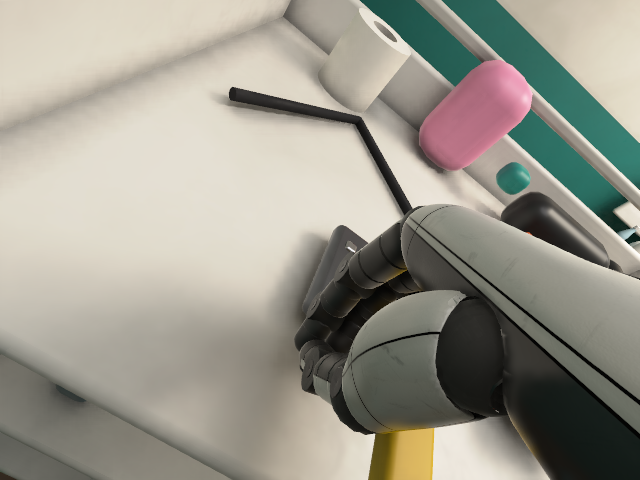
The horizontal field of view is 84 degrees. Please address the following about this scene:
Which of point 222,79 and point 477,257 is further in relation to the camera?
point 222,79

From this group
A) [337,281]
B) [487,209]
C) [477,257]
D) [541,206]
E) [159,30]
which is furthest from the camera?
[487,209]

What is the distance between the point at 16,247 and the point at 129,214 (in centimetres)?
7.4

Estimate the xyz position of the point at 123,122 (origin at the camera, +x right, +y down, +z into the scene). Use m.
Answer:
(-0.182, -0.109, 0.330)

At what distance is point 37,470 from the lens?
58.9cm

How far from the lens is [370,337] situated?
4.65 inches

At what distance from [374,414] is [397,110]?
72.6cm

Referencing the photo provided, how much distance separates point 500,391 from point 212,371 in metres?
0.209

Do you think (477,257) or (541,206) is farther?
(541,206)

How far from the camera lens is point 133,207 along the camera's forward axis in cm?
28.7

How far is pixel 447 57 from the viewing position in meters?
1.705

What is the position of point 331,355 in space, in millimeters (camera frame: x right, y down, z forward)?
(6, 59, 184)

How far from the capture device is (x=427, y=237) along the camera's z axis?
0.455 feet

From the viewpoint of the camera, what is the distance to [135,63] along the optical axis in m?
0.359

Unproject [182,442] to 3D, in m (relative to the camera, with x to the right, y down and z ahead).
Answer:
(-0.085, 0.125, 0.221)

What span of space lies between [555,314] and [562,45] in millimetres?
1994

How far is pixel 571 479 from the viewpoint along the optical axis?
69 mm

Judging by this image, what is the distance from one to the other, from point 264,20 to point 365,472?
67.2cm

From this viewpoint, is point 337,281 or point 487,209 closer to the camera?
point 337,281

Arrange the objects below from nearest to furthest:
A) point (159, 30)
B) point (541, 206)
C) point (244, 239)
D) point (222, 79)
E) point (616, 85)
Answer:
point (244, 239), point (159, 30), point (222, 79), point (541, 206), point (616, 85)

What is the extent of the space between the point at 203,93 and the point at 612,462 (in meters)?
0.458

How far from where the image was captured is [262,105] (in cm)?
45.4

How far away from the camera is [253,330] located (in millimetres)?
286
